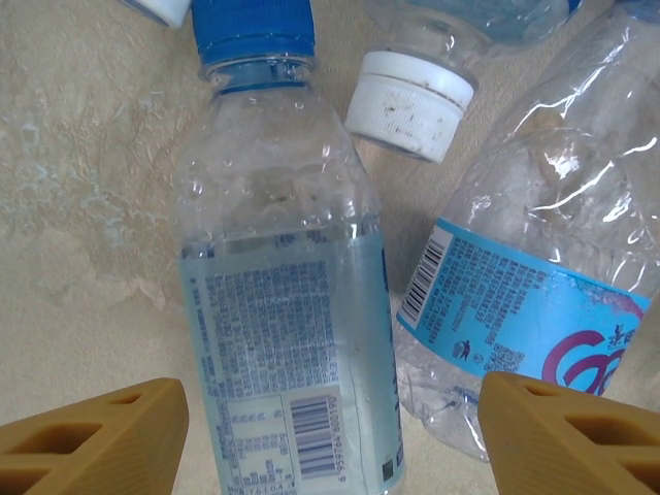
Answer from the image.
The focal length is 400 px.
How much do the fingers need to go left or right to get in line with the blue-capped bottle located at (285, 278)? (Unit: mm)
Answer:
Left: 11 mm.
Up or down in my own frame, to aim at the blue-capped bottle located at (285, 278)?
Answer:
Up.
From the tips of the fingers, how far forward along the approach axis is the blue label located at (493, 308)? (Unit: mm)
Answer:
22 mm.
How far is the blue label located at (493, 308) laterally from where the fingertips are? (Unit: mm)
Answer:
Right: 45 mm.
How far in the gripper's pointing direction does the blue-capped bottle located at (285, 278) lie beyond the fingertips? (Unit: mm)
Answer:
14 mm.
